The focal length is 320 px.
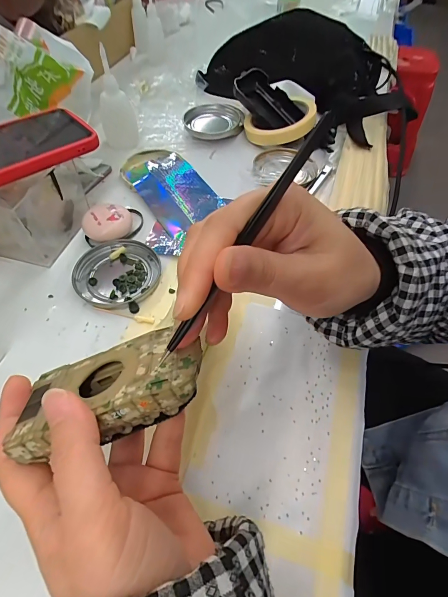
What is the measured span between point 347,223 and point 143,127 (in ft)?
1.264

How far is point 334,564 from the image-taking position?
189mm

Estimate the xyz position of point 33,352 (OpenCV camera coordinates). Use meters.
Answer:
(-0.155, 0.044, 0.263)

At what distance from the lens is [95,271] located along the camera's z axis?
1.026 feet

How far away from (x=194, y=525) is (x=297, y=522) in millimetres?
77

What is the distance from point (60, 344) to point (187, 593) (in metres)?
0.213

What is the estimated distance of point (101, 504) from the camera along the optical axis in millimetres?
117

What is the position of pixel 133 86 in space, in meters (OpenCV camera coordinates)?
(-0.153, -0.361, 0.550)

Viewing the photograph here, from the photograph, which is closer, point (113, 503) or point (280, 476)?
point (113, 503)

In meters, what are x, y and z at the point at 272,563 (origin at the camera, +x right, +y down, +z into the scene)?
(0.028, 0.153, 0.187)

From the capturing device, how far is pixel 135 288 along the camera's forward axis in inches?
11.85

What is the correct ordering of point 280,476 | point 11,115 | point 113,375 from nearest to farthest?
point 113,375, point 280,476, point 11,115

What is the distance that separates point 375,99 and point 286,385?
1.471 ft

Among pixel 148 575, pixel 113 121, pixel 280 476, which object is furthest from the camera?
pixel 113 121

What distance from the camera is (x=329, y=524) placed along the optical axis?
0.659 feet

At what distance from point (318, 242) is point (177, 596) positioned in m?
0.148

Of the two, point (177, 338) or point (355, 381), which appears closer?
point (177, 338)

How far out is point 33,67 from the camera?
0.346 meters

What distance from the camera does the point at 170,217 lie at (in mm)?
353

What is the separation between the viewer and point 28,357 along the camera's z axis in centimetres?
26.0

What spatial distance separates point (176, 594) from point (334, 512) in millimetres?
139

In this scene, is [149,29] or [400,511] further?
[149,29]

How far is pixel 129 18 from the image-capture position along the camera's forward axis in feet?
1.978
